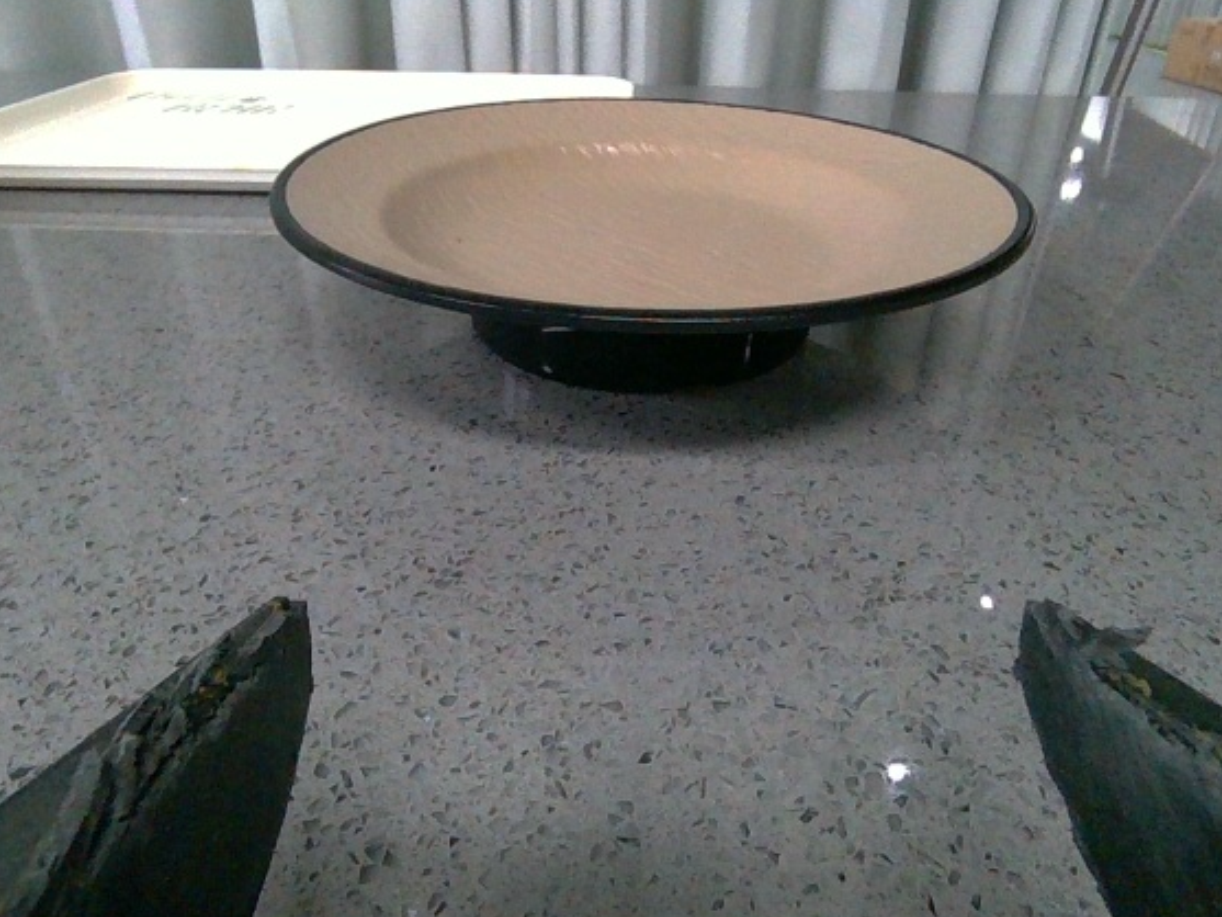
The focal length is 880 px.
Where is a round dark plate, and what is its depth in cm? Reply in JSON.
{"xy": [652, 200], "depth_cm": 33.3}
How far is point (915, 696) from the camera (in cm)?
15.4
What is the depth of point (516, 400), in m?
0.251
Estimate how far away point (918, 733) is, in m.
0.148
